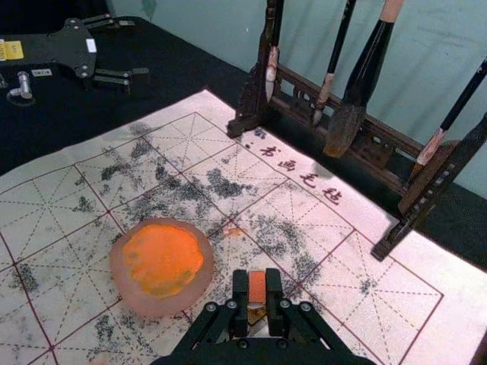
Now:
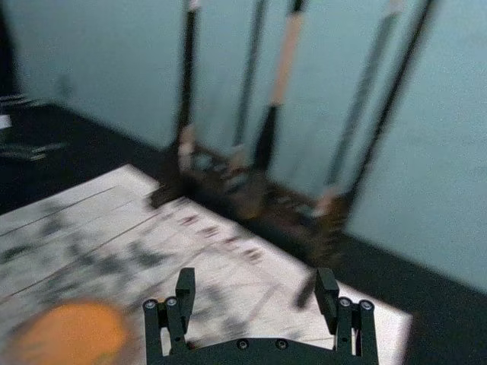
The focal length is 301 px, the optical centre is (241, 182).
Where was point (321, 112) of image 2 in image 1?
[443, 29]
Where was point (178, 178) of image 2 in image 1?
[260, 106]
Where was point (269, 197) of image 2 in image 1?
[360, 135]
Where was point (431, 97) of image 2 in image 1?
out of view
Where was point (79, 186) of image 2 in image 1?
[163, 110]
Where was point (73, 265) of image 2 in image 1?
[160, 188]
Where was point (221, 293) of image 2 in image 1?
[298, 230]
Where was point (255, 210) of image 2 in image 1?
[341, 148]
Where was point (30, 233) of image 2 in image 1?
[123, 154]
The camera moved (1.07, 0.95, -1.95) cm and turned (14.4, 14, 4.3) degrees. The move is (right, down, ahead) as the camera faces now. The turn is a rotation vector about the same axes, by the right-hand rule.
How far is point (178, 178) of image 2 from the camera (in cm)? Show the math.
Same point in image 1: (260, 106)
Lens distortion: small
Corrected for the turn = (260, 106) rotated by (-14.4, -14, -4.3) degrees = (183, 185)
Parallax in y = 185 − 178 = 7 px, too small to triangulate
Estimated depth ≈ 45.2 cm
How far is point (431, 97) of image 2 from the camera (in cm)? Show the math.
Same point in image 1: out of view, so can't triangulate
Estimated depth ≈ 35.2 cm
